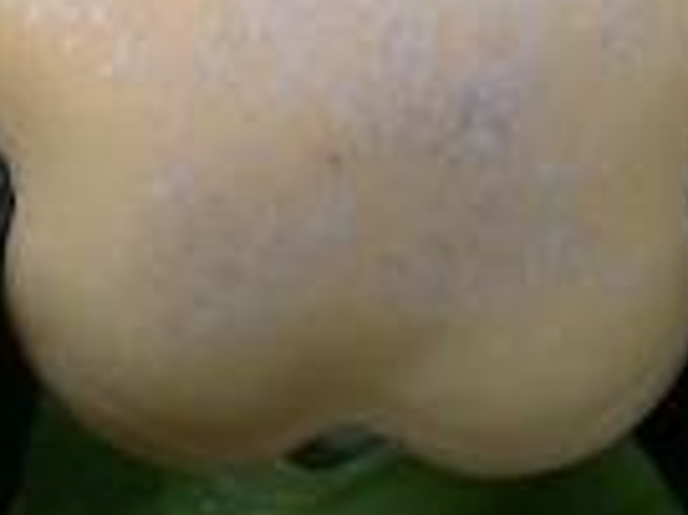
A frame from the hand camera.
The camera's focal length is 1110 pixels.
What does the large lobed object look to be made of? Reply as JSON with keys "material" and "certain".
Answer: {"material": "smooth, slightly shiny material, possibly soap or plastic", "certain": false}
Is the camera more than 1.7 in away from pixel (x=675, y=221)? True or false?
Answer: true
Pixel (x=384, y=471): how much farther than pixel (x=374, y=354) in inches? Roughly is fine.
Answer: About 2 in further away.
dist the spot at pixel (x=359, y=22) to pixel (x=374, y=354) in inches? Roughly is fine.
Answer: It's about 1 in.
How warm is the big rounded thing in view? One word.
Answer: Unknown
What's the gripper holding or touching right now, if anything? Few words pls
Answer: Can't tell, no fingers clearly visible
